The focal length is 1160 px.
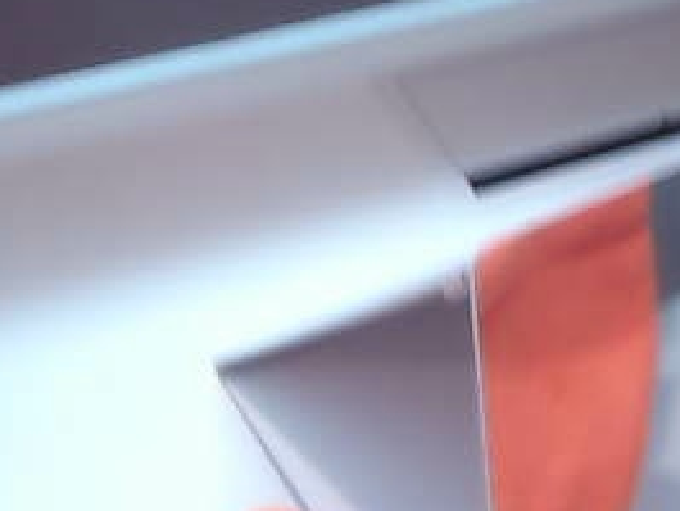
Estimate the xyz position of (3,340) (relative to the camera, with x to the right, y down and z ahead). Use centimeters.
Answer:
(-14.3, 3.6, 49.9)

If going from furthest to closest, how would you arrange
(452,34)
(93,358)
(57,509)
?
(452,34)
(93,358)
(57,509)

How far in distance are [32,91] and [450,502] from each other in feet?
1.042

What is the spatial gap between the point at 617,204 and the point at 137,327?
29.4 centimetres

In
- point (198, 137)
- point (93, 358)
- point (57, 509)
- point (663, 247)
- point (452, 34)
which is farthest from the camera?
point (452, 34)

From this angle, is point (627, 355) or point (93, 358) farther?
point (93, 358)

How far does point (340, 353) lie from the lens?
0.494m

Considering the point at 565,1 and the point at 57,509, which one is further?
the point at 565,1

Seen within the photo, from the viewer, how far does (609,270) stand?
0.264m

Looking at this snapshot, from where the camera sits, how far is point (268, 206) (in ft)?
1.837

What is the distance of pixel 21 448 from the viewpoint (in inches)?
18.23

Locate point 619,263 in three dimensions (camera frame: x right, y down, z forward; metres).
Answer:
(0.064, 0.002, 0.265)

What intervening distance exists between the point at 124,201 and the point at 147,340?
0.283ft

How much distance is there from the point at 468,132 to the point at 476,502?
223 millimetres

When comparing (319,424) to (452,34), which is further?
(452,34)

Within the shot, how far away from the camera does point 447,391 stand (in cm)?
48.1

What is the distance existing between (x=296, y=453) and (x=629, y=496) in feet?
0.586

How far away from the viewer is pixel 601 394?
28.1 centimetres

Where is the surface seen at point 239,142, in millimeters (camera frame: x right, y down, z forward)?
(-51, -57, 590)

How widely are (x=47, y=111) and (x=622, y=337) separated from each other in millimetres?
401

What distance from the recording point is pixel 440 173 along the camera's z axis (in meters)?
0.580

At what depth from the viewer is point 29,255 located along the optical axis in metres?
0.532

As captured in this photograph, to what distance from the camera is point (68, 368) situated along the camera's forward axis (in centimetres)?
49.1
